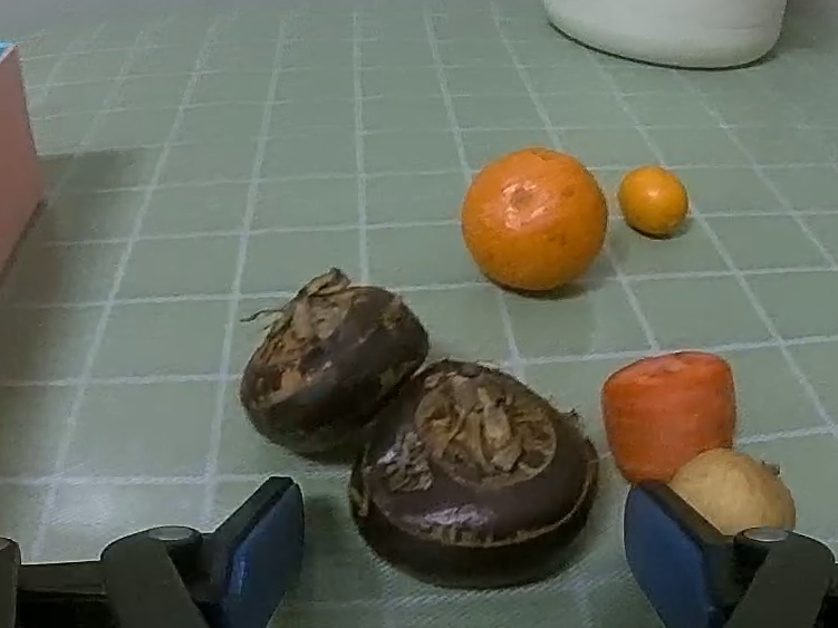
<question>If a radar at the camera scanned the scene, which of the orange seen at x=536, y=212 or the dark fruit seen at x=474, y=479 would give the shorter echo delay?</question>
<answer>The dark fruit</answer>
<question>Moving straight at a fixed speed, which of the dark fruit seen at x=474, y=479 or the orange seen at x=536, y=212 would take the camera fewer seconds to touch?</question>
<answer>The dark fruit</answer>
